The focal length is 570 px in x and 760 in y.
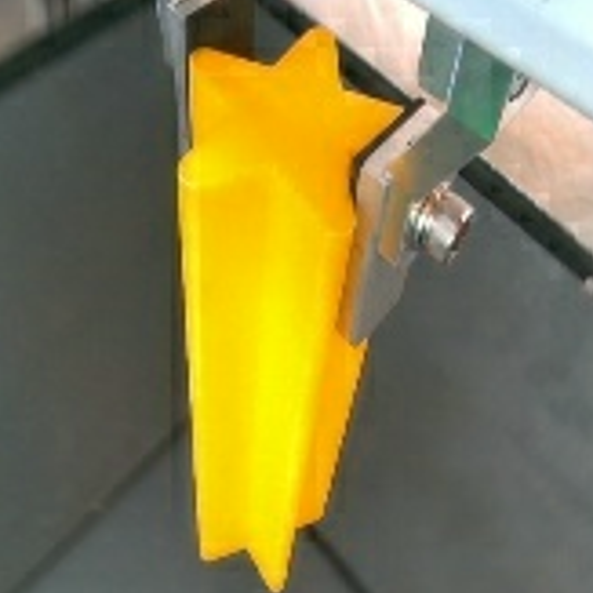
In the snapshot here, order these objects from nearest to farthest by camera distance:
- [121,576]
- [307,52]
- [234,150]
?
[234,150], [307,52], [121,576]

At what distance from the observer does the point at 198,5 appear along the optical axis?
135 mm

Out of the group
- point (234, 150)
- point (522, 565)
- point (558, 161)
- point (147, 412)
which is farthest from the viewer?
point (558, 161)

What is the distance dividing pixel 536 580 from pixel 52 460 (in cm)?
30.9

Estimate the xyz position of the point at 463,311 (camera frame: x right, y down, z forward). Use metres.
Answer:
(0.104, 0.007, 0.366)

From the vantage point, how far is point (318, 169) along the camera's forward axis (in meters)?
0.132

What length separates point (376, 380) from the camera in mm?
385

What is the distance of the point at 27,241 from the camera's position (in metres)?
0.349

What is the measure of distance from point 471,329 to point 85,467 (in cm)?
26.5

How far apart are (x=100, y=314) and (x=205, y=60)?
0.272 m

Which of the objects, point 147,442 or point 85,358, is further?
point 147,442

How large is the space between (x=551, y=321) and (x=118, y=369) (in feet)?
0.915

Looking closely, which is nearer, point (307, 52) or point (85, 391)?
point (307, 52)

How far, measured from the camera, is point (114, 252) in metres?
0.386

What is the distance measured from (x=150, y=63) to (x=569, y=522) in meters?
0.343

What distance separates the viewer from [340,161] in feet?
0.438

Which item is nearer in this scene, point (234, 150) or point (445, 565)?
point (234, 150)

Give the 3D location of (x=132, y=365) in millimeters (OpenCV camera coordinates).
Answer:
(-117, 37, 398)

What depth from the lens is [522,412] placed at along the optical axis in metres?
0.350

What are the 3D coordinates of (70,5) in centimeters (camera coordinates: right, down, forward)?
(-32.1, -31.0, 80.0)

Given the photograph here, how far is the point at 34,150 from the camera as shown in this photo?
0.349 metres

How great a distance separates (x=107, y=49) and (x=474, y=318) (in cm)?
27.0

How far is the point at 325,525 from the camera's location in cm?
39.3
